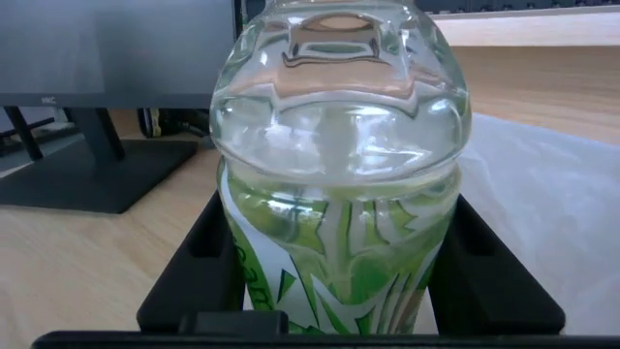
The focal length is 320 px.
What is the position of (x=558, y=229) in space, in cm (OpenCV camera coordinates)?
(11.9, 2.6, 15.1)

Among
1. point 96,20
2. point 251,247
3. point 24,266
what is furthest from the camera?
point 96,20

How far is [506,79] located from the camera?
1.041ft

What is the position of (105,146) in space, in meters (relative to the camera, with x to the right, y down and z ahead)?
(-0.287, -0.038, 0.447)

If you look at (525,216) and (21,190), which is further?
(21,190)

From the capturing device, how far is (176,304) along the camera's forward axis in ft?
0.224

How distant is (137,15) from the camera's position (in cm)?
33.5

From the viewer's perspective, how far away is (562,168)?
13.7 centimetres

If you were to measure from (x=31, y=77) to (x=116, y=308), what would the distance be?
0.323m

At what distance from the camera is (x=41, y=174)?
45.1cm

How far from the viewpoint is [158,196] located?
0.386m

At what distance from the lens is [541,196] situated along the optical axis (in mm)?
147

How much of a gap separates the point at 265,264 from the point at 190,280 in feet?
0.060

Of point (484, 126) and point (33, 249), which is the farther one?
point (33, 249)

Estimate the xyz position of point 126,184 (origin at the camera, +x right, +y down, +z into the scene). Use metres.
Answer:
(-0.228, 0.014, 0.397)

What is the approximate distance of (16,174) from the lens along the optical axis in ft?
1.510

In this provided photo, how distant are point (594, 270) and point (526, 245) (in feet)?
0.091

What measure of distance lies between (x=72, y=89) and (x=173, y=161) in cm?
14.2

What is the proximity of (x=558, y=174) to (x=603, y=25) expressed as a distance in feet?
0.417

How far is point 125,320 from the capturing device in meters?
0.235

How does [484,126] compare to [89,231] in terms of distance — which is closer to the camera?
[484,126]

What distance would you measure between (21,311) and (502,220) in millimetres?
350

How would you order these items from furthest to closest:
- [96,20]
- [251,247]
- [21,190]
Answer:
[21,190] → [96,20] → [251,247]
